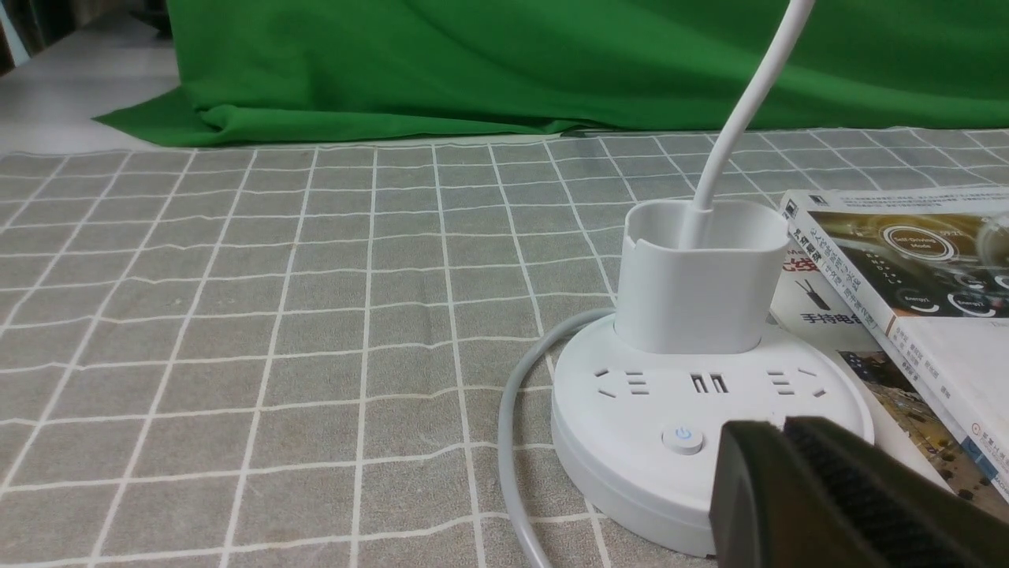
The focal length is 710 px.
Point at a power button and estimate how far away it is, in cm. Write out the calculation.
Position in the image: (682, 439)
Opposite edges: (663, 431), (701, 447)
Apparent size = sqrt((701 - 663)**2 + (447 - 431)**2) = 41 px
Physical size ~ 1.6 cm
Depth = focal length * physical size / apparent size = 710 * 1.6 / 41 = 27.7 cm
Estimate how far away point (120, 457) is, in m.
0.309
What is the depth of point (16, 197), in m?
0.508
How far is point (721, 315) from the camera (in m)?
0.315
